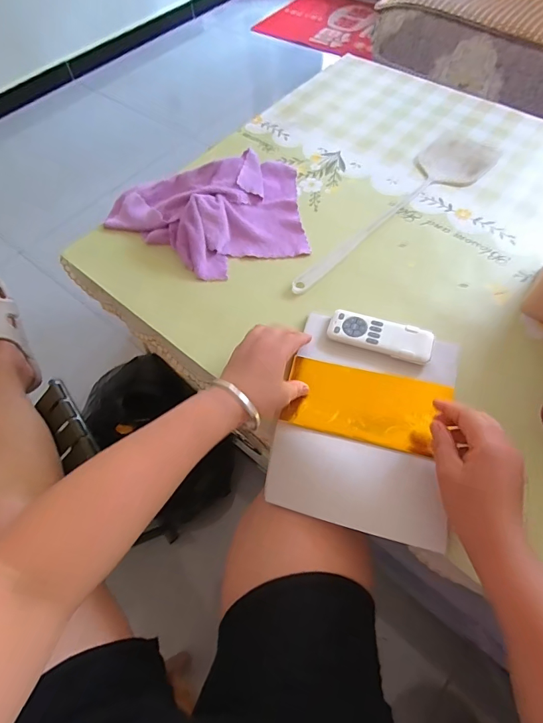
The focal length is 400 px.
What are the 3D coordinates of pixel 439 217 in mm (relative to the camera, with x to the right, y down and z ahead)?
(261, -223, 623)

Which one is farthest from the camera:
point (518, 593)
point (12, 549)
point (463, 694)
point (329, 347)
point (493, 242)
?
point (463, 694)

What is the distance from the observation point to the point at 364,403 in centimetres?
46.4

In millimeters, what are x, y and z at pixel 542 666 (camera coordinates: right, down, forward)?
(187, 210, 277)

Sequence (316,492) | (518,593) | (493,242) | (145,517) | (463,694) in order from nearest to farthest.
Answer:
(518,593) → (145,517) → (316,492) → (493,242) → (463,694)

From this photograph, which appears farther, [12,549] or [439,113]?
[439,113]

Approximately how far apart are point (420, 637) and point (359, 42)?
2.436m

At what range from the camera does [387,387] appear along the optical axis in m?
0.474

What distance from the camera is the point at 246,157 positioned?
0.648m

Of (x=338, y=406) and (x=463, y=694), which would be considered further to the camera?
(x=463, y=694)

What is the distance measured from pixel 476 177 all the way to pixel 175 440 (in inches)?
25.34

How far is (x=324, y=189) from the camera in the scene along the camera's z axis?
669 mm

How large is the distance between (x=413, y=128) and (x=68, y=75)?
2069 millimetres

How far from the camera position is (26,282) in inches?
52.61

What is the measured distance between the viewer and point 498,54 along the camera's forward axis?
41.21 inches

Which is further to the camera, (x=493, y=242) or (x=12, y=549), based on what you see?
(x=493, y=242)

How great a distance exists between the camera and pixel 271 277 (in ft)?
1.870

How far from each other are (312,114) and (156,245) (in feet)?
1.391

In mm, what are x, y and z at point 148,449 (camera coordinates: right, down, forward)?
(-110, 78, 358)

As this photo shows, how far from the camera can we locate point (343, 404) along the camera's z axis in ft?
1.524

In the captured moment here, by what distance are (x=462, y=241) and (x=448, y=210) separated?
0.068 m

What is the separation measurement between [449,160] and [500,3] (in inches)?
34.19

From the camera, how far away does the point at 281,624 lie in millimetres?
452
